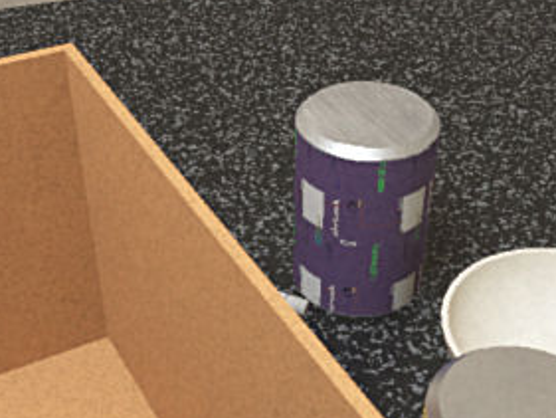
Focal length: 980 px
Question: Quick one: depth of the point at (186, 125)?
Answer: 69.8 centimeters.

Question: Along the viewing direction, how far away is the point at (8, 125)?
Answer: 42.7 centimeters.

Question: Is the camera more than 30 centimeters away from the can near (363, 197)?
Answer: Yes.

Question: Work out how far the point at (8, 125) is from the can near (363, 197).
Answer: 17.0 centimeters.

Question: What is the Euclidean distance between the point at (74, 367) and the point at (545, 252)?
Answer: 25.5 centimeters.

